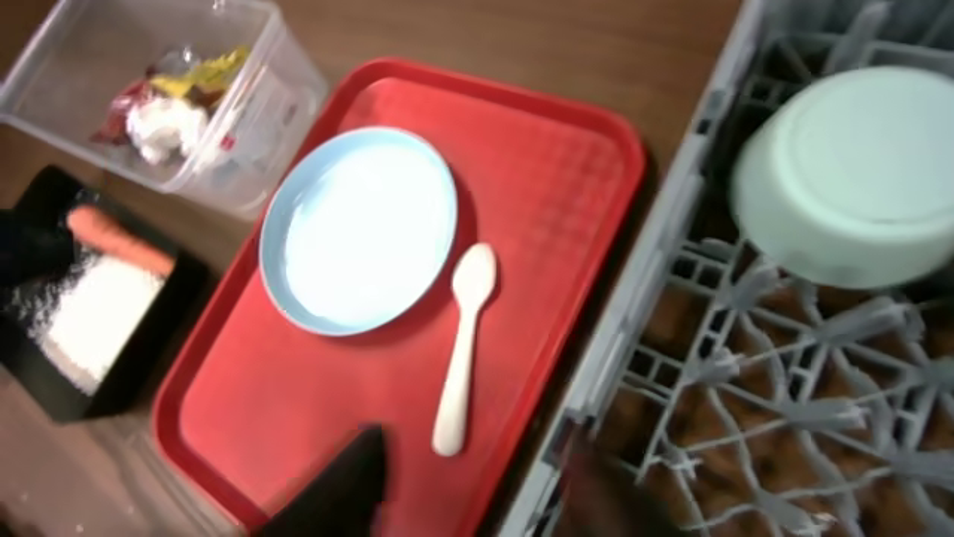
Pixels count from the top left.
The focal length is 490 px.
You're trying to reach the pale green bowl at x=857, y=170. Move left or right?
Right

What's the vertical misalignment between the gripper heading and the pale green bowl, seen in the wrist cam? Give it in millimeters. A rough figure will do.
17 millimetres up

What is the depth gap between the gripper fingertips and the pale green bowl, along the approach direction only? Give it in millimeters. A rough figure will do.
Around 162 millimetres

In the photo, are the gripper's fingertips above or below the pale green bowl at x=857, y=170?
Below

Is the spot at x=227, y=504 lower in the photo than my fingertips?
Yes

